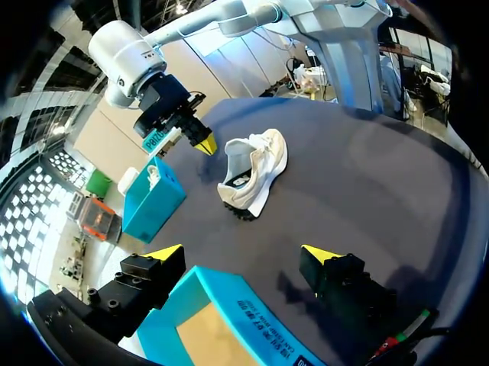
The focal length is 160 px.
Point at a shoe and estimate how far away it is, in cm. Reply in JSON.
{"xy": [257, 158], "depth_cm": 37.6}
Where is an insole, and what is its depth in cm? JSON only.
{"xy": [237, 182], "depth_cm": 39.8}
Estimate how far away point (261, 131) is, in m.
0.613
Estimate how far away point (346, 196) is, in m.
0.308
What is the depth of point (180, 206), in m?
0.625
